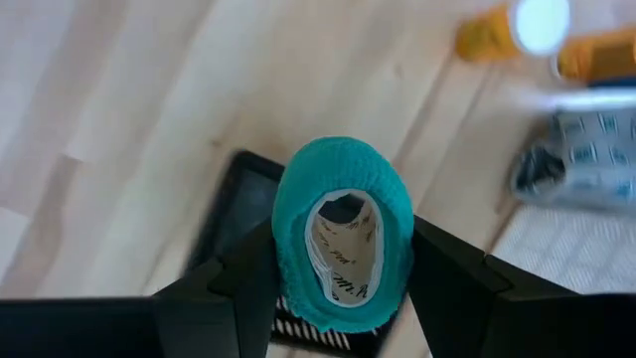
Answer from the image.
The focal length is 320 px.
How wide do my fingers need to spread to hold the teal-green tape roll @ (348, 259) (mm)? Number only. 38
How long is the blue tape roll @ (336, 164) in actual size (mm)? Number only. 58
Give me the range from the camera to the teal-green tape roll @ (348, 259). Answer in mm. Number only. 110
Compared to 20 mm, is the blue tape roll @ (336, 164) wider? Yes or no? Yes
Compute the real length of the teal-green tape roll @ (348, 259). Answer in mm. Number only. 58
